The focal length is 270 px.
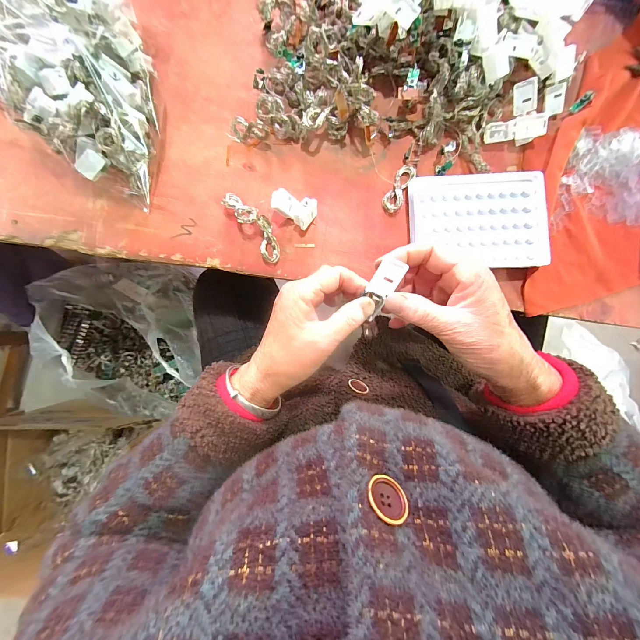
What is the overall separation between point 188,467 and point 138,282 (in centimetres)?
54.5

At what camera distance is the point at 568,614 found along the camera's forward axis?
115mm

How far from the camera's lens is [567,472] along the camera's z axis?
217mm

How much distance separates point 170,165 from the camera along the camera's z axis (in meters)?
0.30

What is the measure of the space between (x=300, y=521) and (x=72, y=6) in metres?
0.43

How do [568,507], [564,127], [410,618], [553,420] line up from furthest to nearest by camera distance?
1. [564,127]
2. [568,507]
3. [553,420]
4. [410,618]

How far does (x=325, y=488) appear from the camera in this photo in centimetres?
15.5

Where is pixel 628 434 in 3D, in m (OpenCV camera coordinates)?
(0.236, 0.088, 0.210)

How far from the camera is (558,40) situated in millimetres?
268

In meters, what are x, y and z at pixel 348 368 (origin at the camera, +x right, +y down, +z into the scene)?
(0.034, 0.058, 0.329)

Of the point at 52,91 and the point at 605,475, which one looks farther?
the point at 52,91

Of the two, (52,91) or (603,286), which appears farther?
(603,286)

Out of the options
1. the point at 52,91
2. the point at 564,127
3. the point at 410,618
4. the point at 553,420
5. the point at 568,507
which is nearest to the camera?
the point at 410,618

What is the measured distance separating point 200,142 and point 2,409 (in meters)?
1.01

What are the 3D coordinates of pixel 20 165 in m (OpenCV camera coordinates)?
(-0.332, -0.172, 0.305)

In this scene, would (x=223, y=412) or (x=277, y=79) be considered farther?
(x=277, y=79)

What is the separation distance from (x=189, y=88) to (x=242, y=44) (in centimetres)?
7.7

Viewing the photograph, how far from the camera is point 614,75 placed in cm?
28.8

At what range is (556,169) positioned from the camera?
0.28m

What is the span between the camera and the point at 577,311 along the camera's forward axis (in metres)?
0.30

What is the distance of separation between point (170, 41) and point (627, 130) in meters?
0.51

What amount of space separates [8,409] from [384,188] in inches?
45.75

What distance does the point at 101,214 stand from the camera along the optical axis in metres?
0.30
